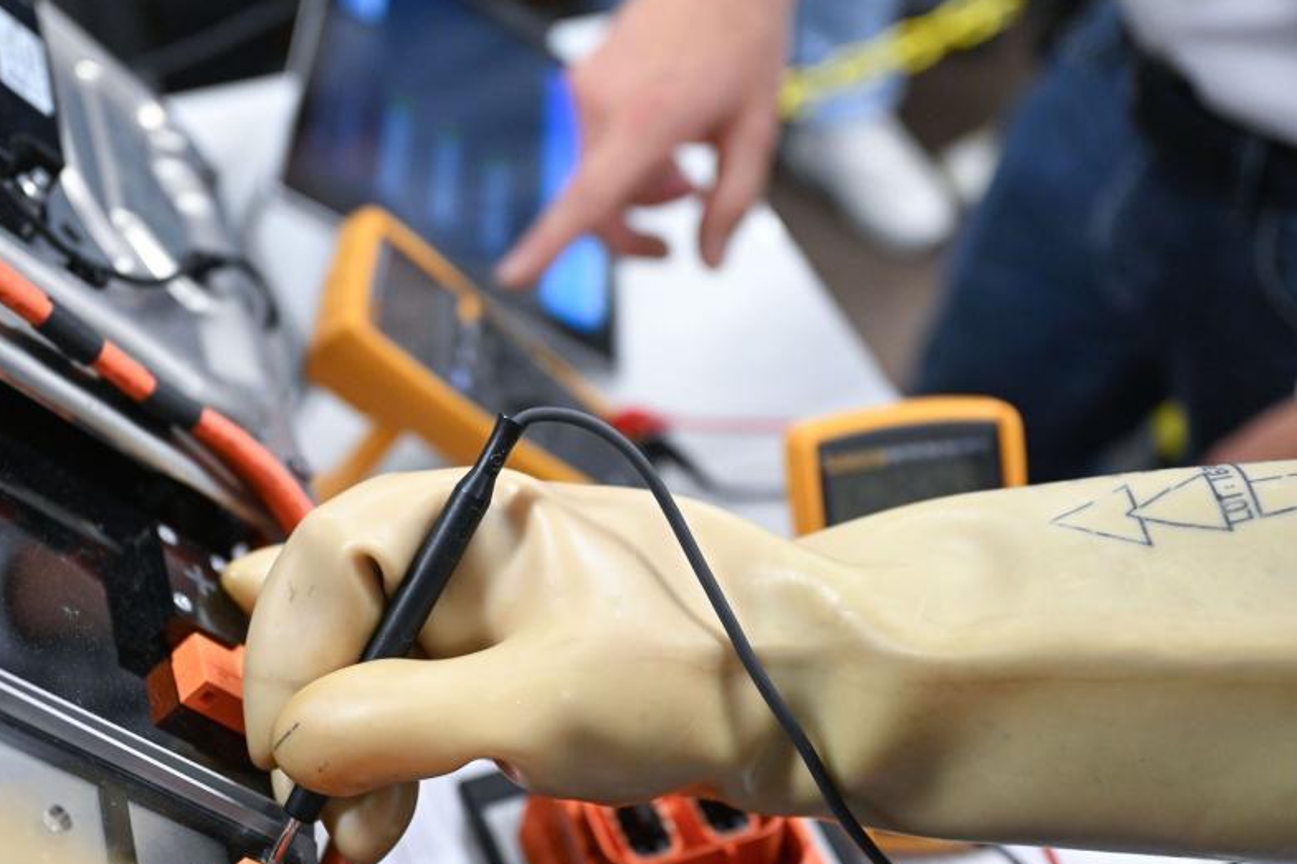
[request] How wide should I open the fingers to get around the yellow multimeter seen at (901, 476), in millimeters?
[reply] Probably around 110 millimeters.
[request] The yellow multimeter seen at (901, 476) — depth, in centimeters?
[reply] Maybe 98.1 centimeters.
